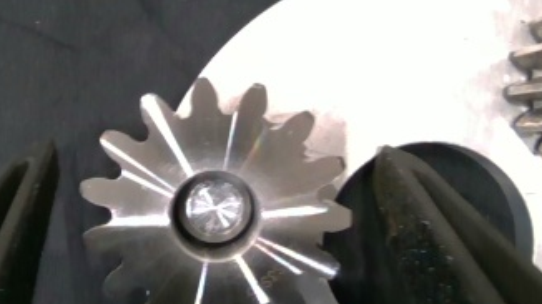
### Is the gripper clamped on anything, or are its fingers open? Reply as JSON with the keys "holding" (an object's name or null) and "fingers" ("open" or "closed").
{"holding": null, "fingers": "open"}

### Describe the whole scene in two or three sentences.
A shiny metal gear with rounded teeth sits around a central round peg, between two dark gripper fingers. Behind it is a pale, round-edged plate with a large dark circular opening, resting on a black surface. Part of another toothed metal piece shows at the right edge.

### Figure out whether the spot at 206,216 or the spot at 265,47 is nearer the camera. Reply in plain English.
the spot at 206,216

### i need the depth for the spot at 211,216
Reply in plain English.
That's 10.9 cm.

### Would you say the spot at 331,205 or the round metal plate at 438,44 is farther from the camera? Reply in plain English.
I'd go with the round metal plate at 438,44.

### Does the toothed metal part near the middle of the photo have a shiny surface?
Yes, its face is shiny and shows bright streaks of reflected light.

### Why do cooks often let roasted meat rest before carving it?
Resting helps the meat keep more of its juices when it is cut.

